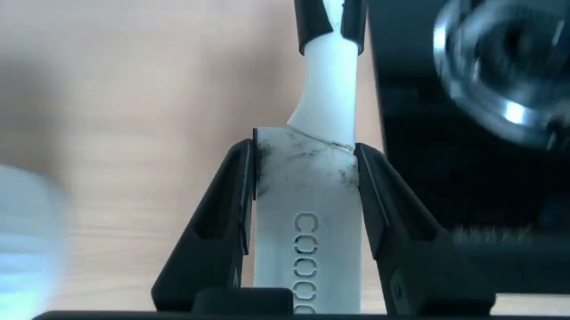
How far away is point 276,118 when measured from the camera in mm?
346

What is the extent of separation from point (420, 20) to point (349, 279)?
39.1cm

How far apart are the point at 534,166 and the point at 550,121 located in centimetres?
6.0

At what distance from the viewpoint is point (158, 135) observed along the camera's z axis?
337 mm

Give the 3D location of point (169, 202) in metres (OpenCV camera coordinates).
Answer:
(-0.120, 0.044, 0.305)

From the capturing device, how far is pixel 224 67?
381 mm

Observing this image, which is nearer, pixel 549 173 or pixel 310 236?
pixel 310 236

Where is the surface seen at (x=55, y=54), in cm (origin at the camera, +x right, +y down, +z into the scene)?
(-31.5, -14.7, 39.8)

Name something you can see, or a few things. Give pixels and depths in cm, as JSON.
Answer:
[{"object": "knife", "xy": [310, 232], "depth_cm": 12.3}]

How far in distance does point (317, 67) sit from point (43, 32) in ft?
1.591

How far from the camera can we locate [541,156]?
1.042ft

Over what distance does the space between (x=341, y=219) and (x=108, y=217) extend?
0.270 metres

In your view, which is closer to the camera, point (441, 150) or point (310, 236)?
point (310, 236)

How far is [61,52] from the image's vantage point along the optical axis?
0.400 metres

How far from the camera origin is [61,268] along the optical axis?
0.892 ft

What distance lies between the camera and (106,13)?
42.7cm

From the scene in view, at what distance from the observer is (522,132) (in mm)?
328
